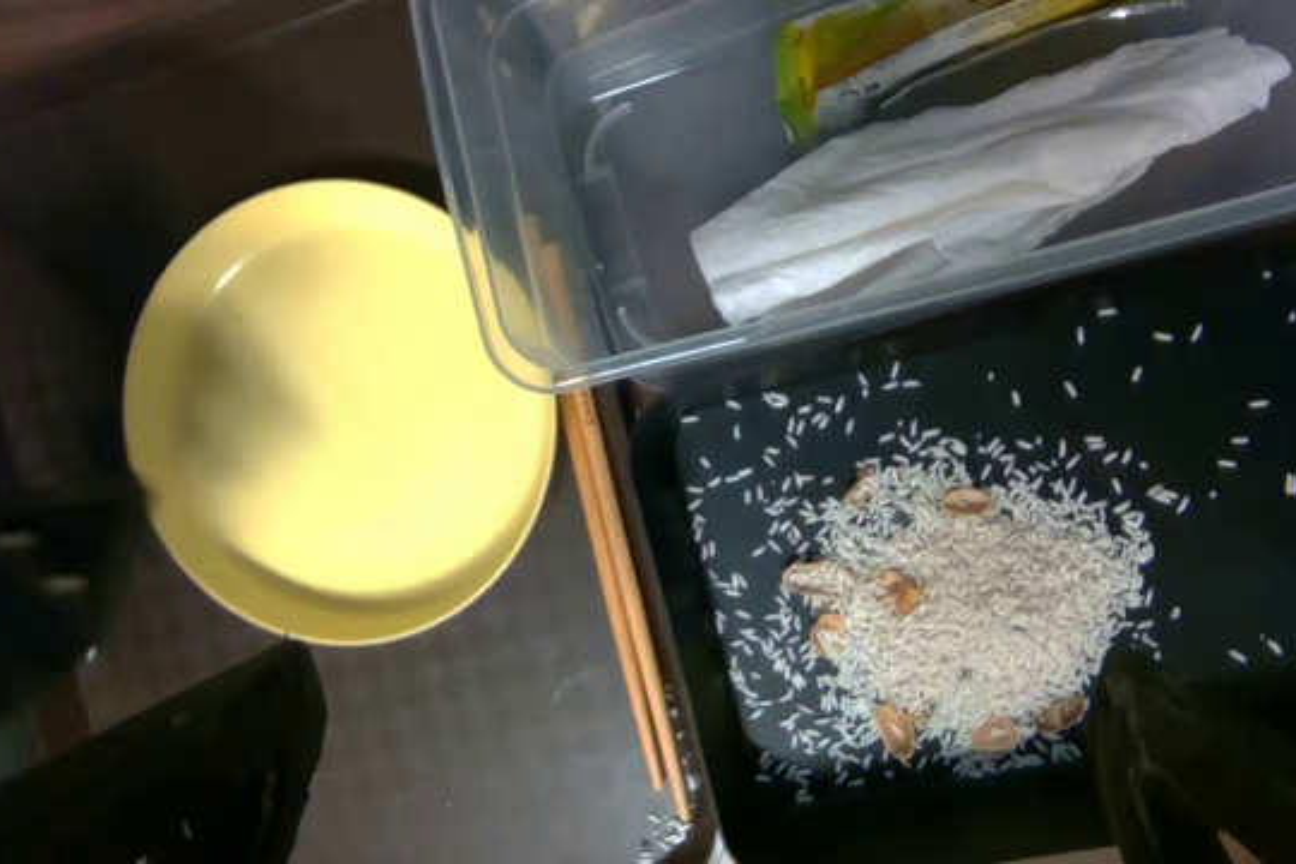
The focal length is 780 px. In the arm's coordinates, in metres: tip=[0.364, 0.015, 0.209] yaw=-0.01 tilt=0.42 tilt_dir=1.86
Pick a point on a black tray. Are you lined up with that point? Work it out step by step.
Black tray: at (1266, 567)
Going straight down, the gripper lands at: (769, 502)
Error right in the image ~ 0.182 m
Error up in the image ~ -0.019 m
Image right, in the arm's axes = (cos(yaw), sin(yaw)) = (cos(-0.01), sin(-0.01)) = (1.000, -0.010)
Image up, in the arm's axes = (-sin(yaw), cos(yaw)) = (0.010, 1.000)
Move = error right * image right + error up * image up = 0.182 * (1.000, -0.010) + (-0.019) * (0.010, 1.000) = (0.182, -0.021) m
Goal = tip + move = (0.364, 0.015) + (0.182, -0.021) = (0.546, -0.006) m
Length of the move = sqrt(0.182**2 + (-0.021)**2) = 0.183 m
Lined up (within 0.02 m)? 0.183 >= 0.02, so no
